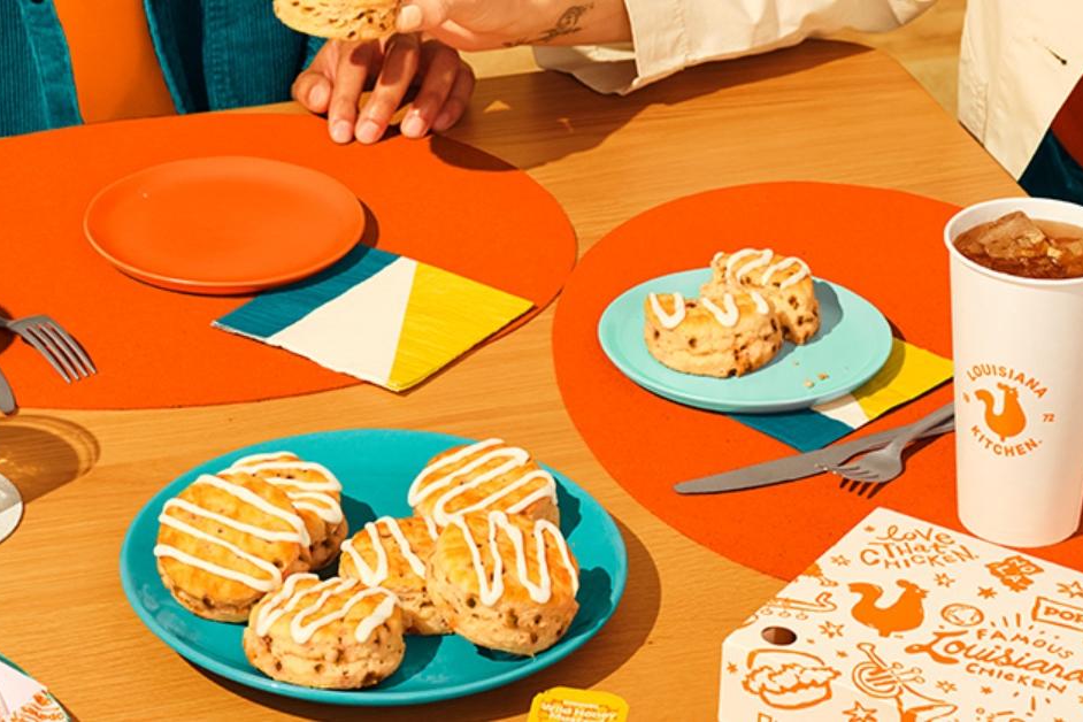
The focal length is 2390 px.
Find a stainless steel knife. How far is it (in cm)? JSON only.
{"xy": [798, 462], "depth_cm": 112.6}
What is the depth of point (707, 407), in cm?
116.5
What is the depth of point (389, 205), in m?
1.375
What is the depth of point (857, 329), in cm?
121.9
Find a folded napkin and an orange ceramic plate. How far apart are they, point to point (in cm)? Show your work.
Folded napkin: at (377, 317), depth: about 125.5 cm
Orange ceramic plate: at (224, 222), depth: about 134.1 cm
Offset in the image plane: about 10.4 cm
Depth offset = 134.1 - 125.5 = 8.6 cm
Straight-line distance = sqrt(offset in the image plane^2 + depth offset^2) = sqrt(10.4^2 + 8.6^2) = 13.5 cm
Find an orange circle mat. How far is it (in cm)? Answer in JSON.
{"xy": [141, 323], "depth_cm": 124.9}
